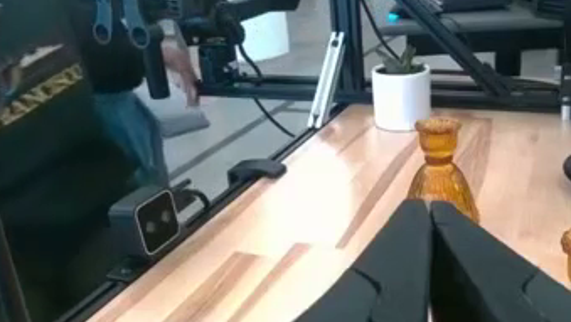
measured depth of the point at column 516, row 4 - 1.08 m
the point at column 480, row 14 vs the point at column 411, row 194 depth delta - 0.57 m
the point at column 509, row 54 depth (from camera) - 0.99 m
